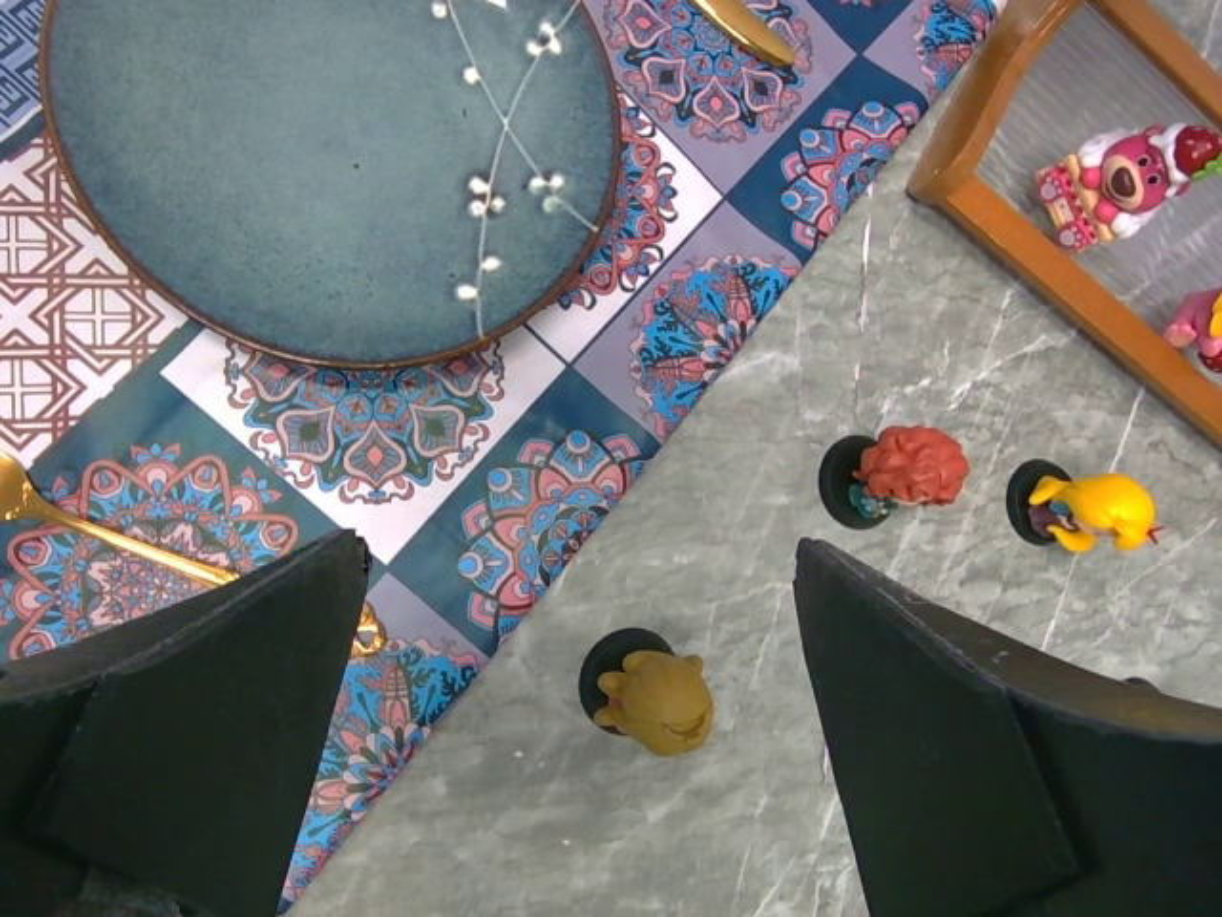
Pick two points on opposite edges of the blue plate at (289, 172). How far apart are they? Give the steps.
Actual size ≈ 20.1 cm
Opposite edges: (73, 184), (615, 184)
Size in pixels = 615 - 73 = 542 px
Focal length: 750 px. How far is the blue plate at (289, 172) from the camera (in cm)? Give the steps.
Depth = focal length · actual size / size in pixels = 750 · 20.1 / 542 = 27.8 cm
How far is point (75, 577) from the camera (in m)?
0.274
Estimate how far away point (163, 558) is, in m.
0.282
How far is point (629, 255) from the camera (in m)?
0.345
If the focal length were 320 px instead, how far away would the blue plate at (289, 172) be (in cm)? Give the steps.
Depth = focal length · actual size / size in pixels = 320 · 20.1 / 542 = 11.9 cm
